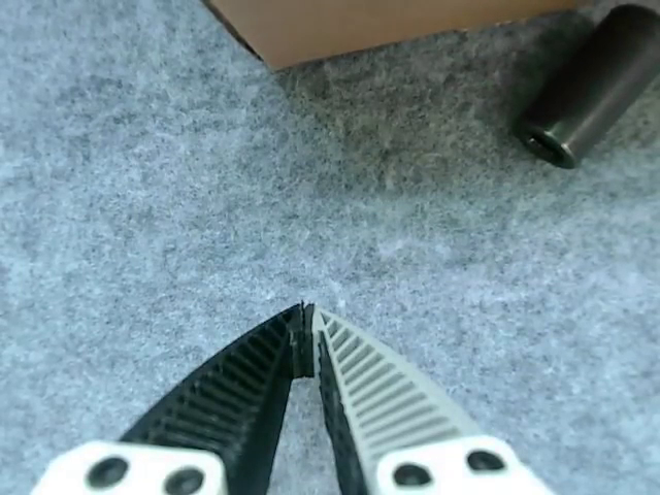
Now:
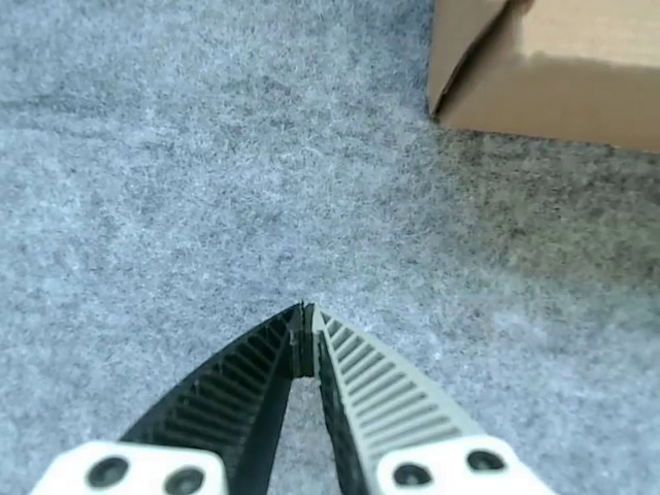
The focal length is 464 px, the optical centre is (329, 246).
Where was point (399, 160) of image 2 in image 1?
[249, 117]
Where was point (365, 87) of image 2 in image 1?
[191, 53]
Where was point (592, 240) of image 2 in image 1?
[468, 138]
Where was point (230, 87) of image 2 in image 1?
[64, 98]
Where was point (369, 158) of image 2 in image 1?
[219, 125]
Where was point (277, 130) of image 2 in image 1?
[123, 126]
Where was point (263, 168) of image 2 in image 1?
[120, 169]
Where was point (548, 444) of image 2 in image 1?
[483, 358]
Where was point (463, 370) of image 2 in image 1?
[377, 309]
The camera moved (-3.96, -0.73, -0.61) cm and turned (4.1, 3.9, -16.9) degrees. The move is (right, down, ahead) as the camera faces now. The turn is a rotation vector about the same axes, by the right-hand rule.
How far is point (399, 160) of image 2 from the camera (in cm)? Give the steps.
Same point in image 1: (249, 117)
Lens distortion: small
With the camera's turn undone = (249, 117) rotated by (-4.1, -3.9, 16.9) degrees = (254, 128)
Shift in x = 254 - 399 = -145 px
Pixels from centre = 254 - 329 = -75 px
Depth = (focal length * move right - pixels from centre * move ahead) / shift = (464 * (-3.96) - (-75) * (-0.61)) / (-145) = (-1837.44 - 45.75) / (-145) = -1883.19 / (-145) = 13.0 cm
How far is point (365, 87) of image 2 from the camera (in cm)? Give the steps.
Same point in image 1: (191, 53)
Lens distortion: small
With the camera's turn undone = (191, 53) rotated by (-4.1, -3.9, 16.9) degrees = (218, 52)
Shift in x = 218 - 365 = -147 px
Pixels from centre = 218 - 329 = -111 px
Depth = (focal length * move right - pixels from centre * move ahead) / shift = (464 * (-3.96) - (-111) * (-0.61)) / (-147) = (-1837.44 - 67.71) / (-147) = -1905.15 / (-147) = 13.0 cm
